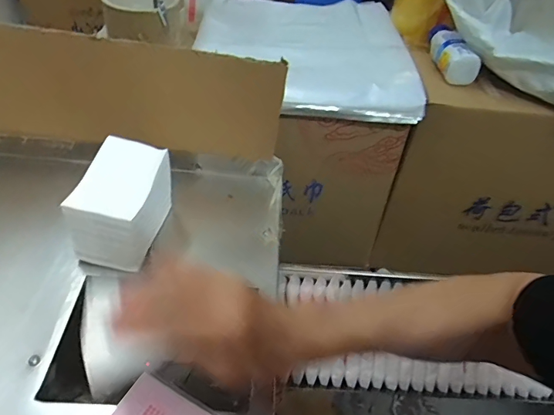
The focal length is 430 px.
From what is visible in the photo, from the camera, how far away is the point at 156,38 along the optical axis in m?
0.57

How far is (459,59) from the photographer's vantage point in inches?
23.99

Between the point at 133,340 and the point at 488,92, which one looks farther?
the point at 488,92

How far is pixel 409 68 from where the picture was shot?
623 mm

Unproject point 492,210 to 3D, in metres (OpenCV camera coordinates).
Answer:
(0.363, 0.006, 0.725)

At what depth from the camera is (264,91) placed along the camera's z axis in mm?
483

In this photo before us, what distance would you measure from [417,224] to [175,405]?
1.779ft

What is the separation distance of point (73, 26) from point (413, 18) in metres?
0.91

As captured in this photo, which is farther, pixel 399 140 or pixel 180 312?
pixel 399 140

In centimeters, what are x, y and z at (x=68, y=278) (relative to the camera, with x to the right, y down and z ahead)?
(-21.3, 7.3, 43.6)

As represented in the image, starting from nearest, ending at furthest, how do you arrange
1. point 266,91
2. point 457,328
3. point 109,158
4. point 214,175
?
point 457,328 → point 109,158 → point 266,91 → point 214,175

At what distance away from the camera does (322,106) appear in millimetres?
600

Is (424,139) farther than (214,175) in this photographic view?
Yes

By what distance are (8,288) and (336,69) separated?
19.56 inches

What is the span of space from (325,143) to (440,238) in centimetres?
29.0

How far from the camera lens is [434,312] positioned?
361mm

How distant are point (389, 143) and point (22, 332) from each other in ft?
1.70

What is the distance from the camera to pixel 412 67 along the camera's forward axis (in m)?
0.63

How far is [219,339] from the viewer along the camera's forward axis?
28.4cm

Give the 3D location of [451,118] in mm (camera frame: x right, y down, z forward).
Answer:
(247, -126, 609)

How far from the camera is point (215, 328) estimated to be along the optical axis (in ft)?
0.92

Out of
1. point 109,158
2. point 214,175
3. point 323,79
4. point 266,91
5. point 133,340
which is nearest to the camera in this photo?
point 133,340

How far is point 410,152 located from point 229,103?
1.007 ft
